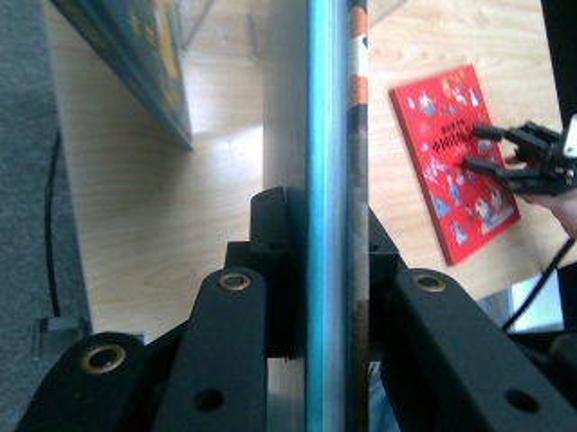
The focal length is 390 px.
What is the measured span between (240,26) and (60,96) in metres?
0.195

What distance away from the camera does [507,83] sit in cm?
65.1

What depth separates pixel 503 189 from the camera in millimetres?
602

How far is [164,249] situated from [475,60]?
0.547 meters

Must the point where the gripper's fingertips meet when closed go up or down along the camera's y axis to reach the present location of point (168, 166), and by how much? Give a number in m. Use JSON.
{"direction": "up", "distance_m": 0.048}

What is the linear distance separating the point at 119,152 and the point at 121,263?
0.321ft

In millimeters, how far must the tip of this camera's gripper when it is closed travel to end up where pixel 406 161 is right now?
437

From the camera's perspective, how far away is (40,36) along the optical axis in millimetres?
871

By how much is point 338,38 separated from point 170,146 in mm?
309

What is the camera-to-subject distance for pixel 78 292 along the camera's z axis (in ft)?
2.843

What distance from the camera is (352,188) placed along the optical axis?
0.072 meters

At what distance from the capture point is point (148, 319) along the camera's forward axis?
1.102 feet

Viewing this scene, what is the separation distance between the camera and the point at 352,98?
0.239ft

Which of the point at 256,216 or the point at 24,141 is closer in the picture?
the point at 256,216

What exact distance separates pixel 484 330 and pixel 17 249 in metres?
0.972

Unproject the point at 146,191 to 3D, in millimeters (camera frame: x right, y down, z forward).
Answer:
(-127, -22, 344)

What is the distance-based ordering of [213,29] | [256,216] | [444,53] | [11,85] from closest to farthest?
[256,216] < [213,29] < [444,53] < [11,85]

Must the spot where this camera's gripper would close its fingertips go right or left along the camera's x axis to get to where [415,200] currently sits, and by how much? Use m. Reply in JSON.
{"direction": "right", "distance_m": 0.161}

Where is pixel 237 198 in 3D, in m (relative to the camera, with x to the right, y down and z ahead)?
(-0.052, -0.017, 0.389)

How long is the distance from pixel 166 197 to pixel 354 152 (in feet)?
1.008

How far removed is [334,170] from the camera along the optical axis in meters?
0.073

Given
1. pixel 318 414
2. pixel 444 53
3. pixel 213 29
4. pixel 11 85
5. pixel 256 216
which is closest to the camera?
pixel 318 414

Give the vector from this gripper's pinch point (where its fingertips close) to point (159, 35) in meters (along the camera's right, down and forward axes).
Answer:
(-0.085, -0.116, 0.129)

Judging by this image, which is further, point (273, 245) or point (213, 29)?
point (213, 29)

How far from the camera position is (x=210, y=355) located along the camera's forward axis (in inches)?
2.21

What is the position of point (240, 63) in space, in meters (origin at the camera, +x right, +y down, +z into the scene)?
(-0.050, -0.158, 0.403)

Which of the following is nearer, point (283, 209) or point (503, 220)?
point (283, 209)
